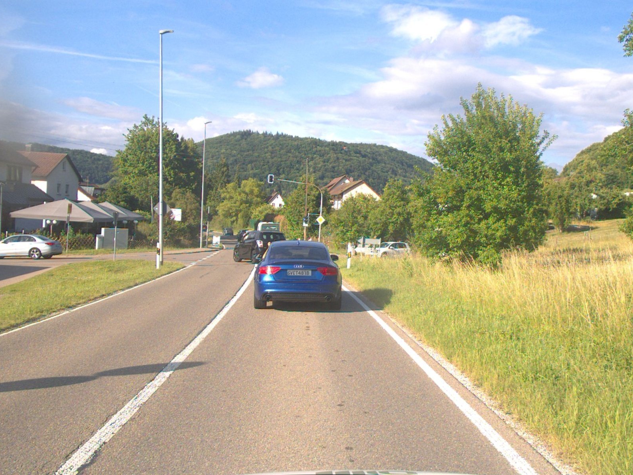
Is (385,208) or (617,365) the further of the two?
(385,208)

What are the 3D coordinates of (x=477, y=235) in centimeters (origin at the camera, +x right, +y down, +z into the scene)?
(600, -8, 2368)

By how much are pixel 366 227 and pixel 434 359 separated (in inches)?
1844

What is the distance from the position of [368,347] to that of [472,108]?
16638 millimetres

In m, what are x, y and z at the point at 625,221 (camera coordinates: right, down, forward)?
(9.85, -0.49, 20.09)

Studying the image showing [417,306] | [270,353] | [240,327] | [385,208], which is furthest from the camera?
[385,208]

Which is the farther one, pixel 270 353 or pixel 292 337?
pixel 292 337

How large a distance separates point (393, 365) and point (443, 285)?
9218 millimetres

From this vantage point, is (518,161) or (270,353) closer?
(270,353)

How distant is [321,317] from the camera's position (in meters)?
12.0

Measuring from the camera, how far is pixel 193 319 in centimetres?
1153

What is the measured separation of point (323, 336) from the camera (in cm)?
968

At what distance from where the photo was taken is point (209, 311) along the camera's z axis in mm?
12642

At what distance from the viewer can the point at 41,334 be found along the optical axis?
9647 millimetres

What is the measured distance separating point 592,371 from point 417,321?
15.1 ft

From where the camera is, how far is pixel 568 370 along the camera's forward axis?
6485 mm

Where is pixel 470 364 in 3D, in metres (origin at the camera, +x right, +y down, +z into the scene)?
(1.85, 1.45, 7.60)

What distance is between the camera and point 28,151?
252 ft

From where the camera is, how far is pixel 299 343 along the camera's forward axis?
907 cm

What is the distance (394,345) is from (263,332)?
7.36 feet

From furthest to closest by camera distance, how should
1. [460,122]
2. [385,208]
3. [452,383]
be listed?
[385,208] > [460,122] > [452,383]

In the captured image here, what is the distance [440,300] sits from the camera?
13.4 meters

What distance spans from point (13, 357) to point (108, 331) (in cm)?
226
